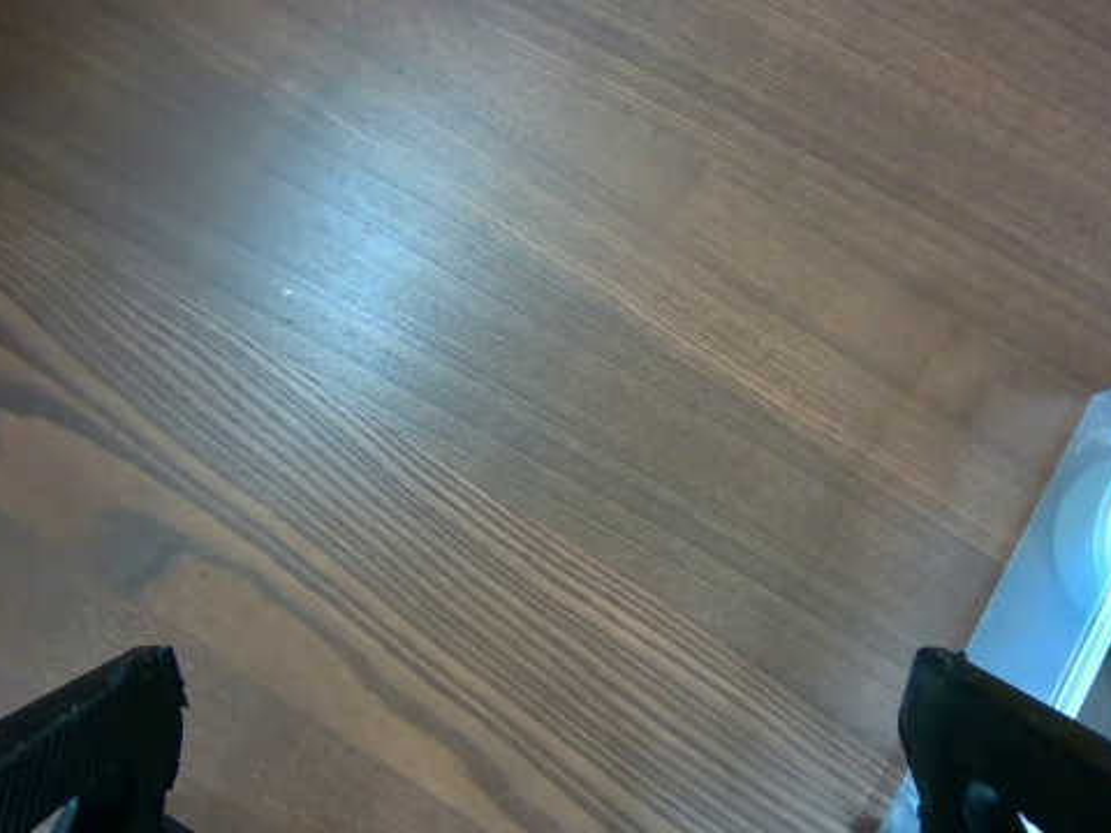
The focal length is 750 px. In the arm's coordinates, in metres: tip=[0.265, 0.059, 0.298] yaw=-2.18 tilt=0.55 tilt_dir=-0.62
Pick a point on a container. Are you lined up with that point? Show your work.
Container: pixel (1033, 581)
Spot straight below the gripper: (540, 532)
Error right in the image: about 0.251 m
Error up in the image: about -0.021 m
Image right, in the arm's axes = (cos(yaw), sin(yaw)) = (cos(-2.18), sin(-2.18)) = (-0.572, -0.820)
Image up, in the arm's axes = (-sin(yaw), cos(yaw)) = (0.820, -0.572)
Move = error right * image right + error up * image up = 0.251 * (-0.572, -0.820) + (-0.021) * (0.820, -0.572) = (-0.161, -0.194) m
Goal = tip + move = (0.265, 0.059) + (-0.161, -0.194) = (0.104, -0.135) m
Distance to move = sqrt((-0.161)^2 + (-0.194)^2) = 0.252 m
Lined up (within 0.02 m)? 0.252 >= 0.02, so no
